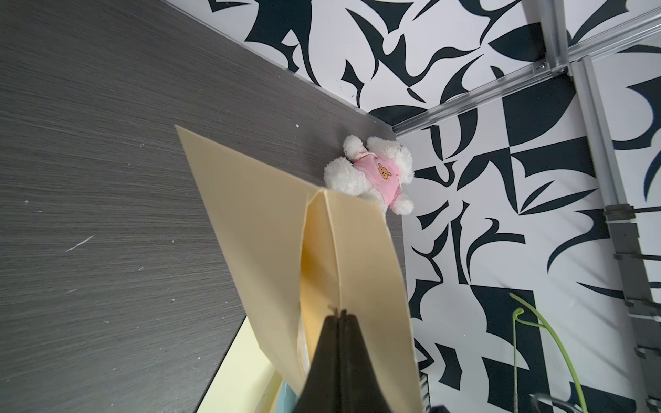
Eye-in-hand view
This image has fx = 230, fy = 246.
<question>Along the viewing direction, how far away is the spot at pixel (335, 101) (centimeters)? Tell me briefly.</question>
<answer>59.6 cm from the camera.</answer>
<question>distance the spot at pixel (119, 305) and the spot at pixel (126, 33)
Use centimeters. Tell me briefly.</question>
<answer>Just about 32.7 cm.</answer>
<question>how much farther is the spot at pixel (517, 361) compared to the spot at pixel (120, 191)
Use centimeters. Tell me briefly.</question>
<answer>It's 26.8 cm deeper.</answer>
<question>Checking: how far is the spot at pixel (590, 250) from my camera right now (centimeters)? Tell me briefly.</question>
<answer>That's 48.0 cm.</answer>
